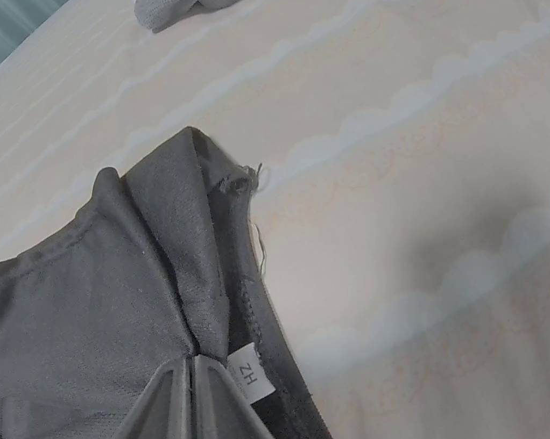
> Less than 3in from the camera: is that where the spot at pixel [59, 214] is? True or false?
false
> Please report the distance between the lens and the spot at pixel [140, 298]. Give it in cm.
10cm
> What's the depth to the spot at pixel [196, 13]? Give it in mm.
221mm
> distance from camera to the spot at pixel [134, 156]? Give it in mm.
161mm
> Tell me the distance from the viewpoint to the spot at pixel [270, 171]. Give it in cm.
13cm
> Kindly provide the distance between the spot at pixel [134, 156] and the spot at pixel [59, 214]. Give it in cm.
7cm
